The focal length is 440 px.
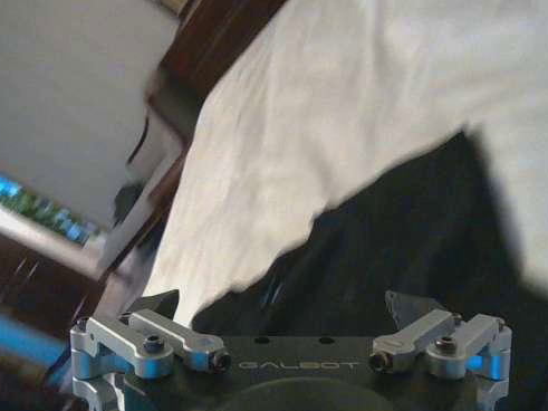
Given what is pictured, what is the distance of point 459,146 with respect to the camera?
377mm

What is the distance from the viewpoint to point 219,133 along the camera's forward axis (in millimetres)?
1153

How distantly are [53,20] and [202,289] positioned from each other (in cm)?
346.0

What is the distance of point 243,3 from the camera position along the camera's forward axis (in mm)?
2782

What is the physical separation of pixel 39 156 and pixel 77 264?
145.5 cm

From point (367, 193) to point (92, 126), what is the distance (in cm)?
383.7

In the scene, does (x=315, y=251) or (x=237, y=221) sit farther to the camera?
(x=237, y=221)

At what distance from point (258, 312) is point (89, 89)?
366.2 centimetres

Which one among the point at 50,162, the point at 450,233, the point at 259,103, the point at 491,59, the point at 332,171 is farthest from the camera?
the point at 50,162

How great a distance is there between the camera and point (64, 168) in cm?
406.4

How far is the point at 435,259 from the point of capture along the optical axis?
331 millimetres

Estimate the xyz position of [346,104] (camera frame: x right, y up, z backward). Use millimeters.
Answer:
(100, 140, -603)

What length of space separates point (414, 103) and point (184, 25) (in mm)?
2731

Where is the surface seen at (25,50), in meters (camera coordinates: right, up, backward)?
(-2.011, 1.251, -3.432)

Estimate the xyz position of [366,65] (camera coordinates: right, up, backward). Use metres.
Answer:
(0.130, 0.197, -0.613)

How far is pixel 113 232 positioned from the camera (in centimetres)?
375.1

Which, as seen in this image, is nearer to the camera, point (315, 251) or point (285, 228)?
point (315, 251)

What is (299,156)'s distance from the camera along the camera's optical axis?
0.63 m

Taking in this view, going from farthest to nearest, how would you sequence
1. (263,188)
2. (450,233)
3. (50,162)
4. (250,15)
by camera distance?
(50,162)
(250,15)
(263,188)
(450,233)

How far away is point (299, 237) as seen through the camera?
528mm

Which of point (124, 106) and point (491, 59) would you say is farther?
point (124, 106)

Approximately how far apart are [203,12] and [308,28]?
2105mm

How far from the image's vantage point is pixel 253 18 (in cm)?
283.5
